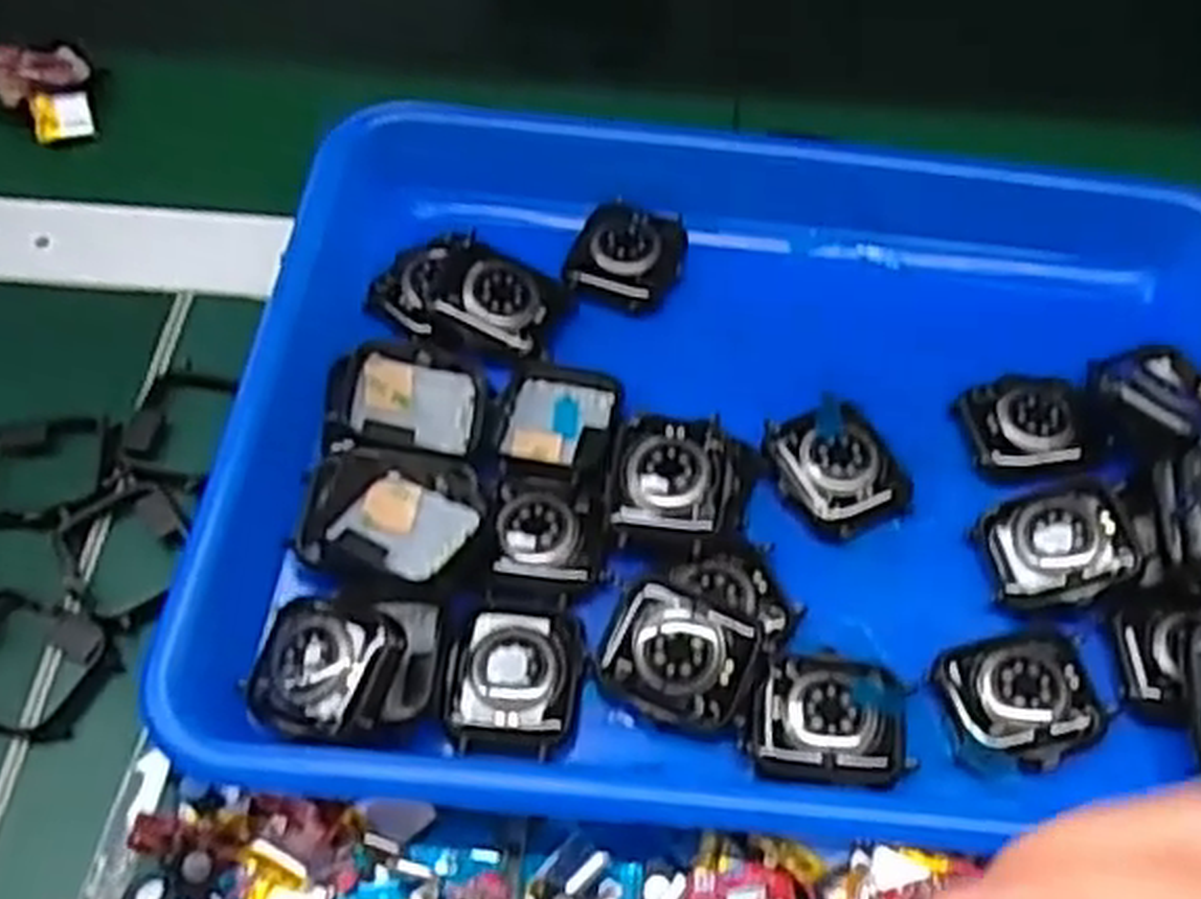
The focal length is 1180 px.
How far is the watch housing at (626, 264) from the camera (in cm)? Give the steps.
Endpoints: (577, 234), (679, 277)
Physical size ≈ 3.9 cm
Size in pixels = √((679 − 577)² + (277 − 234)²) = 111 px
Distance from the camera = focal length × physical size ÷ size in pixels = 1180 × 3.9 ÷ 111 = 41.5 cm
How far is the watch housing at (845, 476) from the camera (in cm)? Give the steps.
Endpoints: (823, 395), (888, 518)
Physical size ≈ 4.3 cm
Size in pixels = √((888 − 823)² + (518 − 395)²) = 139 px
Distance from the camera = focal length × physical size ÷ size in pixels = 1180 × 4.3 ÷ 139 = 36.5 cm
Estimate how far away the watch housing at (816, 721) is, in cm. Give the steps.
Endpoints: (748, 721), (905, 721)
Physical size ≈ 4.3 cm
Size in pixels = 905 − 748 = 157 px
Distance from the camera = focal length × physical size ÷ size in pixels = 1180 × 4.3 ÷ 157 = 32.3 cm
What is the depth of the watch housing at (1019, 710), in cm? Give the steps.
Endpoints: (955, 735), (1089, 680)
Physical size ≈ 4.0 cm
Size in pixels = √((1089 − 955)² + (735 − 680)²) = 145 px
Distance from the camera = focal length × physical size ÷ size in pixels = 1180 × 4.0 ÷ 145 = 32.6 cm
